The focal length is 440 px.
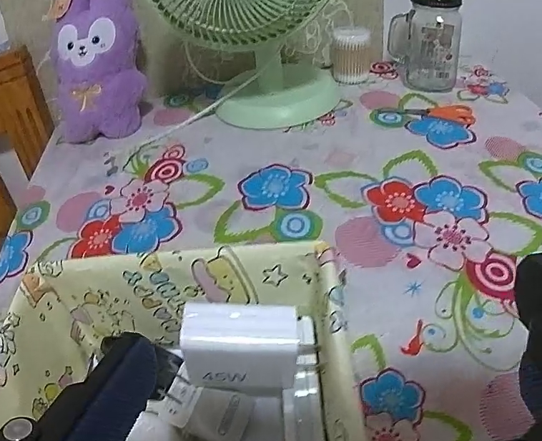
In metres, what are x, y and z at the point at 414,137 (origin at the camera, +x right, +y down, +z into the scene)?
(0.167, -0.098, 0.491)

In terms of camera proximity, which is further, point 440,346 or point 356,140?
point 356,140

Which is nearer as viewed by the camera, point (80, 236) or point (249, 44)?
point (80, 236)

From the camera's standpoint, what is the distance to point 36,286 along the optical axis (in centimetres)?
25.3

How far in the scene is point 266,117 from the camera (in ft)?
1.776

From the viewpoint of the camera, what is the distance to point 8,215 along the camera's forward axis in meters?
0.706

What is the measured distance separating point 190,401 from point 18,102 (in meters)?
0.563

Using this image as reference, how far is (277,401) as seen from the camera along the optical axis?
263 mm

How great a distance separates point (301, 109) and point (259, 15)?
154 millimetres

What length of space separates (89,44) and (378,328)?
0.492m

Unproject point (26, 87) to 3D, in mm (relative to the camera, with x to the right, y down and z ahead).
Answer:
(-375, -192, 567)

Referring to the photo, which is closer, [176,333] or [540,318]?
[540,318]

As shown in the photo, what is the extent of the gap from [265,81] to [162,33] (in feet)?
0.616

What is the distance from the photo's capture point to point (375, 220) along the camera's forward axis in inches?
15.44

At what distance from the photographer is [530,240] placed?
1.133 ft

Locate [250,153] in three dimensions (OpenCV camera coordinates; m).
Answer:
(-0.024, -0.076, 0.503)

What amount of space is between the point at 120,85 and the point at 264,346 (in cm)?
46.3

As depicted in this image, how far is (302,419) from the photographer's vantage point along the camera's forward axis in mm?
212

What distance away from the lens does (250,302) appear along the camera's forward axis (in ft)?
0.864

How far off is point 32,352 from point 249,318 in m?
0.146

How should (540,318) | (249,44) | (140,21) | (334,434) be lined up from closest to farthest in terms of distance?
(540,318) < (334,434) < (249,44) < (140,21)

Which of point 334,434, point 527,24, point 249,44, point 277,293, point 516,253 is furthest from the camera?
point 527,24

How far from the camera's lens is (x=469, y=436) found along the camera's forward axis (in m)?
0.232
